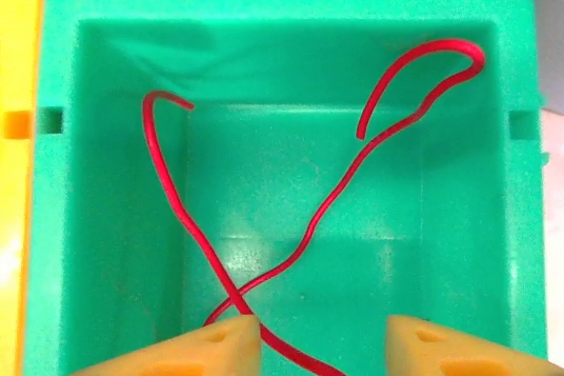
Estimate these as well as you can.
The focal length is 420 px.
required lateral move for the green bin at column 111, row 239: Left.
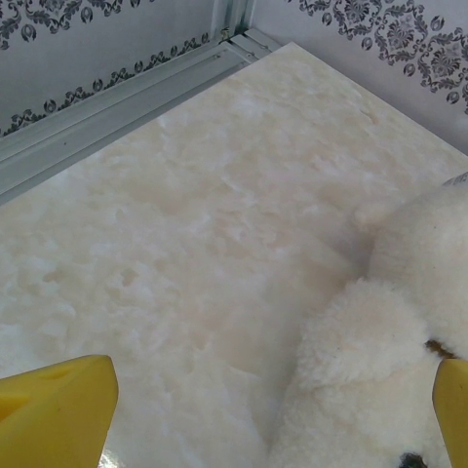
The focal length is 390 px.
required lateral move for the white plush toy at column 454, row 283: Right.
